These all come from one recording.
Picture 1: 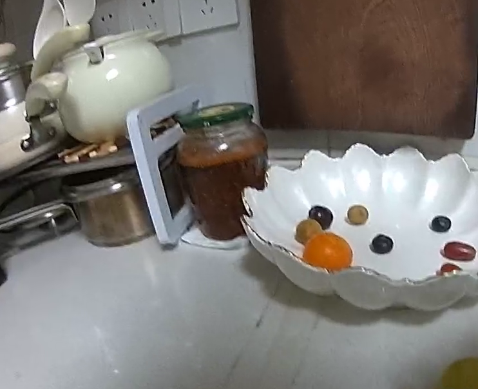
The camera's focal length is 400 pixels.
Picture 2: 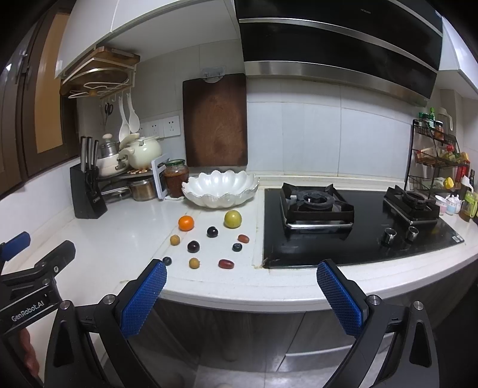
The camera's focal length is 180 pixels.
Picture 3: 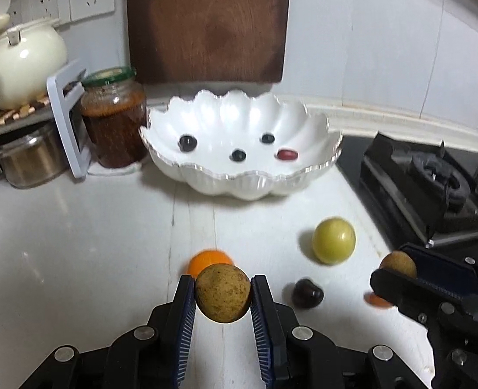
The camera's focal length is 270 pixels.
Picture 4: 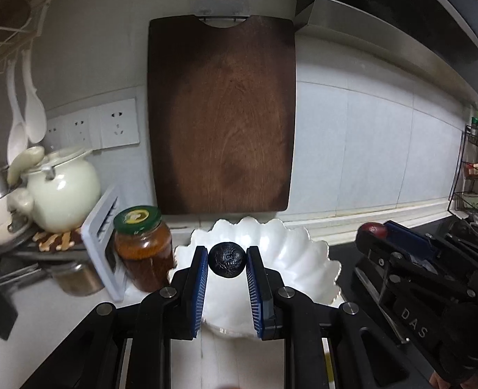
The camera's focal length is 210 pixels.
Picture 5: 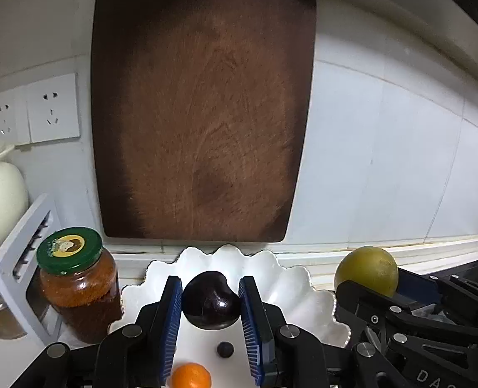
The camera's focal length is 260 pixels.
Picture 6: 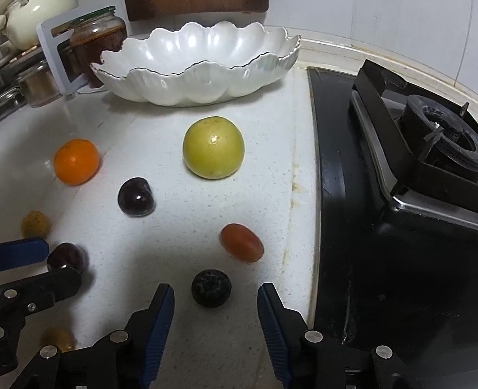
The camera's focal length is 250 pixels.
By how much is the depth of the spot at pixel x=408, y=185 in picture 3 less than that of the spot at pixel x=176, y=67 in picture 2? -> 28.3 centimeters
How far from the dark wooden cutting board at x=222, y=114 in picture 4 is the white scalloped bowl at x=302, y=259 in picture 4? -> 31.2 centimeters
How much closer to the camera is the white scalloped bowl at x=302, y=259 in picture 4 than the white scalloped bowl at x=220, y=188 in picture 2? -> 35.6 centimeters
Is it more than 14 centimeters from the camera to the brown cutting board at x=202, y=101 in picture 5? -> Yes
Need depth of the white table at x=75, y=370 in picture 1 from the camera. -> 30.6 centimeters
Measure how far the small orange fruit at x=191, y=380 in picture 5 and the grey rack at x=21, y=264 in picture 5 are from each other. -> 23.6 centimeters
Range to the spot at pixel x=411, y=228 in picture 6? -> 15.8 centimeters
